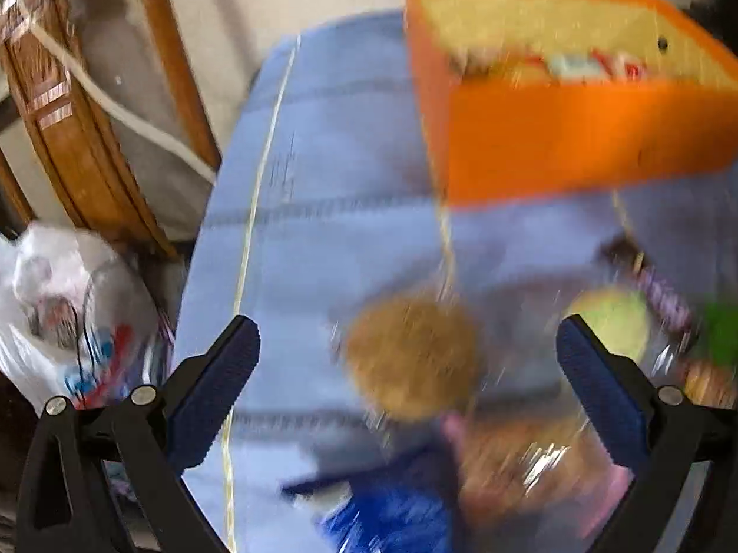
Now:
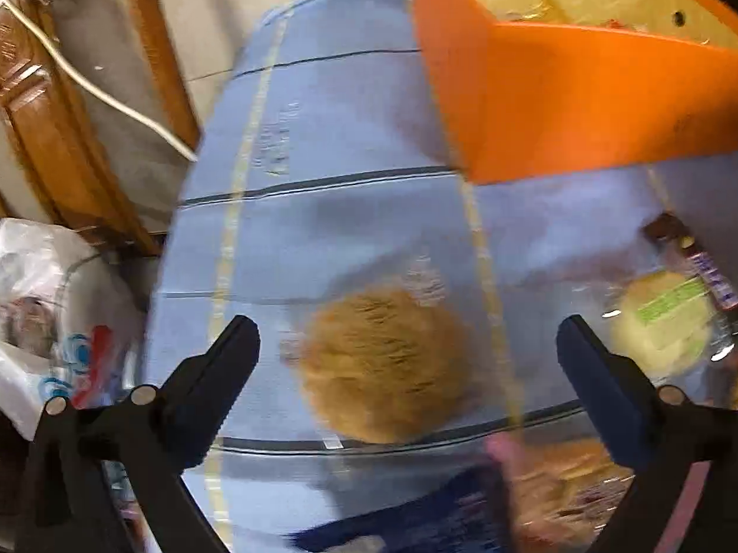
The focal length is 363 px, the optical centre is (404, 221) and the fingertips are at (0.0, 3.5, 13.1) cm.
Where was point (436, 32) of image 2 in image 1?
[420, 74]
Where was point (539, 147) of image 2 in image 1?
[505, 178]
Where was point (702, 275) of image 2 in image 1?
[650, 293]
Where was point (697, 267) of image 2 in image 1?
[645, 285]
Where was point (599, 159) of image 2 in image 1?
[565, 185]
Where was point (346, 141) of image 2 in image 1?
[343, 168]
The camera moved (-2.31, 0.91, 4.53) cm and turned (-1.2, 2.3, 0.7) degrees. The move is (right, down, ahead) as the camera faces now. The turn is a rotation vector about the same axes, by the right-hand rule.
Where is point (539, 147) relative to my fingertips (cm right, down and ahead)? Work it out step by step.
Same point in image 1: (505, 178)
Lens distortion: too large to triangulate
Depth ~ 21.7 cm
Right of the camera ~ 8.6 cm
Down from the camera ~ -4.7 cm
Offset = (right, down, depth) - fingertips = (8.6, -4.7, 21.7) - (0.0, 3.5, 13.1) = (8.6, -8.2, 8.6) cm
Between the fingers? no
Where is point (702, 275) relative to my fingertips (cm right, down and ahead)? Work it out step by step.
Same point in image 1: (650, 293)
Lens distortion: too large to triangulate
Depth ~ 17.4 cm
Right of the camera ~ 19.3 cm
Down from the camera ~ 3.5 cm
Offset = (right, down, depth) - fingertips = (19.3, 3.5, 17.4) - (0.0, 3.5, 13.1) = (19.3, 0.0, 4.3) cm
Between the fingers? no
